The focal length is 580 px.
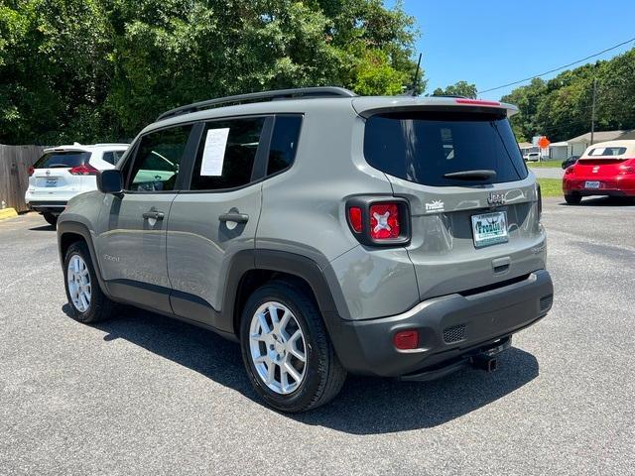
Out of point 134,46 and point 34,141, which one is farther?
point 34,141

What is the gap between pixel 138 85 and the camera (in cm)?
1894

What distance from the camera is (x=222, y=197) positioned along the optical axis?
12.1ft

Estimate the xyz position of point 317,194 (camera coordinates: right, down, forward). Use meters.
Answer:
(0.00, -0.23, 3.14)

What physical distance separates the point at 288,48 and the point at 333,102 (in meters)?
15.0

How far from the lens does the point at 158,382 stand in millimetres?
3977

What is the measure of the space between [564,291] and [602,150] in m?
9.65

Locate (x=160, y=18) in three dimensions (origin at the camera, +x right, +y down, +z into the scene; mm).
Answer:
(-4616, -6451, 17078)

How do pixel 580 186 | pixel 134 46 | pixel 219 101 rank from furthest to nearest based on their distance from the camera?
pixel 134 46, pixel 580 186, pixel 219 101

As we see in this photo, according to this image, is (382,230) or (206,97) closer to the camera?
(382,230)

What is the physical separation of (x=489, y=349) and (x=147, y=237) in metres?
2.55

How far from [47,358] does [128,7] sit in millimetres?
15305

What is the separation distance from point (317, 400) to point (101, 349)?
7.35ft

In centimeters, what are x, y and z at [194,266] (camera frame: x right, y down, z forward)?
(-82, 19, 391)

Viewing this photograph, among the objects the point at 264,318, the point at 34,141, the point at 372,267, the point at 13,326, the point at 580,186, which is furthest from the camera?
the point at 34,141

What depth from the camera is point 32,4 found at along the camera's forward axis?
1848 centimetres

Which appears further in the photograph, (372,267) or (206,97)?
(206,97)

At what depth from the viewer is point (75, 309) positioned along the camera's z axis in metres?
5.47

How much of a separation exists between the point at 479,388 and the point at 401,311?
1178 mm

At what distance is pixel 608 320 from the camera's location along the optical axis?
16.9ft

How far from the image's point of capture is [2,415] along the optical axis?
11.5 feet

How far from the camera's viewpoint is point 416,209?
300 cm

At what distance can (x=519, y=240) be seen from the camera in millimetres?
3582
